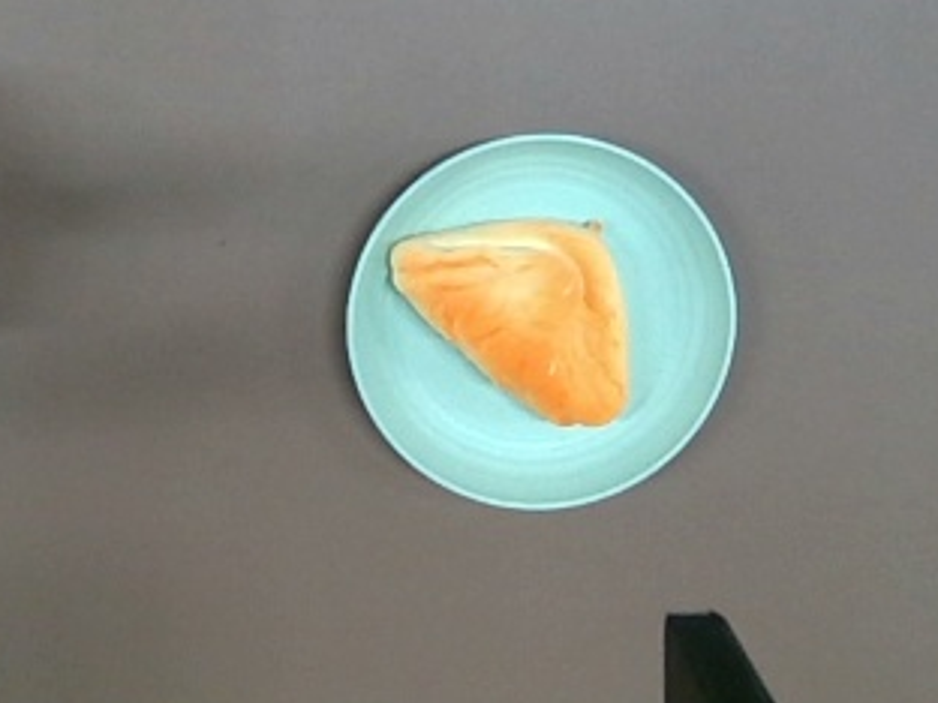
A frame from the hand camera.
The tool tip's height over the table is 45.0 cm.
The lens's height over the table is 59.3 cm.
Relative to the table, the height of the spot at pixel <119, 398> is 0.0 cm.
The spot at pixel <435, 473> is 2.2 cm above the table.
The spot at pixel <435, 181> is 1.6 cm above the table.
